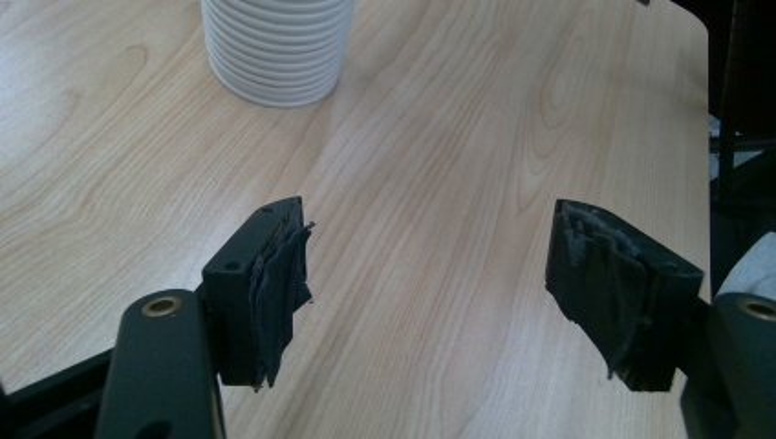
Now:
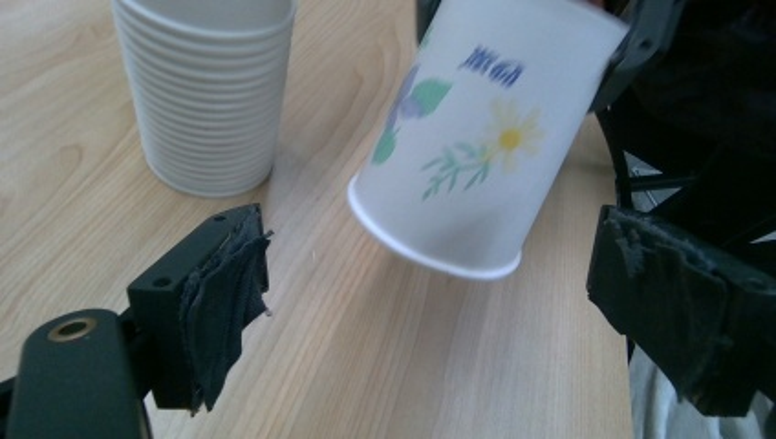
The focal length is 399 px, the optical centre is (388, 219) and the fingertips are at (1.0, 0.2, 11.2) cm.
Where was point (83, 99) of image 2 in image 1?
[147, 0]
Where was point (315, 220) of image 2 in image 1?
[382, 137]
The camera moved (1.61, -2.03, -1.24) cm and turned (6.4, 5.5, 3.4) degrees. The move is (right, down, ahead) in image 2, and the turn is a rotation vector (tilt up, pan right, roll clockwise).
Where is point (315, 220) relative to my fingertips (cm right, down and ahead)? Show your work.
Match in image 1: (382, 137)
Lens distortion: small
Without the rotation = (382, 137) rotated by (-6.4, -5.5, -3.4) degrees = (340, 184)
Shift in y = 184 - 220 = -36 px
Pixels from centre = 184 - 219 = -35 px
Depth = (focal length * move down - pixels from centre * move ahead) / shift = (399 * (-2.03) - (-35) * (-1.24)) / (-36) = (-809.97 - 43.4) / (-36) = -853.37 / (-36) = 23.7 cm
Right of the camera = (x - centre x) * depth / focal length = (315 - 388) * 23.7 / 399 = -4.3 cm
Down from the camera = (y - centre y) * depth / focal length = (220 - 219) * 23.7 / 399 = 0.1 cm
Offset = (right, down, depth) - fingertips = (-4.3, 0.1, 23.7) - (1.0, 0.2, 11.2) = (-5.3, -0.1, 12.5) cm
Between the fingers? no
